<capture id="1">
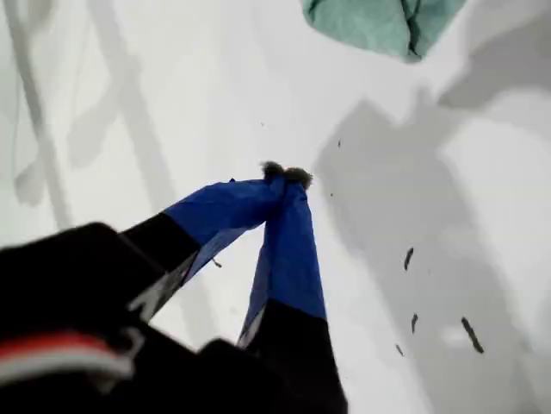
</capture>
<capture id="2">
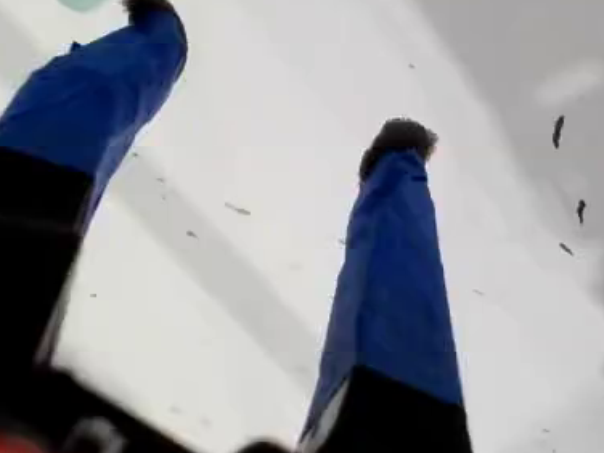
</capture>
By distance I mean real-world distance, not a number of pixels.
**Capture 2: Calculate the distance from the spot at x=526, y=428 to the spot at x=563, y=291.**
7.8 cm

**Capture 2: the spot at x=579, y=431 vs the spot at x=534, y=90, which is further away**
the spot at x=579, y=431

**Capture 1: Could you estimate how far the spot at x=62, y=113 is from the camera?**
33.6 cm

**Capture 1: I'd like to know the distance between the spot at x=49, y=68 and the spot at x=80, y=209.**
11.2 cm

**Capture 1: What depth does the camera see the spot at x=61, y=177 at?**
35.4 cm

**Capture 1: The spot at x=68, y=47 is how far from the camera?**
31.4 cm

